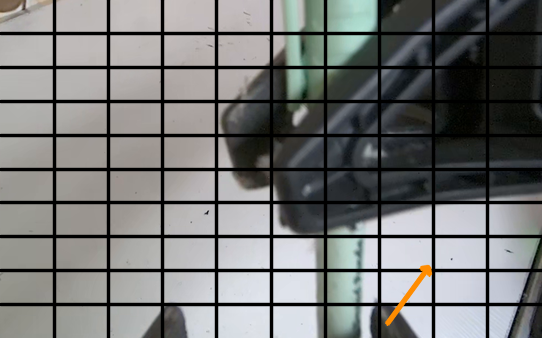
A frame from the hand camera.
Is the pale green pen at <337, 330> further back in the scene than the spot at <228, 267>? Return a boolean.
False
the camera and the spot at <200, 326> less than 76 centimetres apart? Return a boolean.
True
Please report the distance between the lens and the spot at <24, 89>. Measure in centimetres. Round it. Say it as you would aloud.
Forty-five centimetres
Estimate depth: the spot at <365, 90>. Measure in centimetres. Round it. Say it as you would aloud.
Six centimetres
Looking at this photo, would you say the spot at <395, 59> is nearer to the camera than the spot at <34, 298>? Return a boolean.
True
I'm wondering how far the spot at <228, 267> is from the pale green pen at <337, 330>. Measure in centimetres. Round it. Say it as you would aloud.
Thirty centimetres
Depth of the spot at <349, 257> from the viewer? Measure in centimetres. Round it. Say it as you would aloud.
Eight centimetres
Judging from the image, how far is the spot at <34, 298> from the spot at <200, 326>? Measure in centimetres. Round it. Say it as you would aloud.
Fifteen centimetres
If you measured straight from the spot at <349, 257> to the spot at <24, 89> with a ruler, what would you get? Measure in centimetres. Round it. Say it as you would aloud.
Fifty centimetres
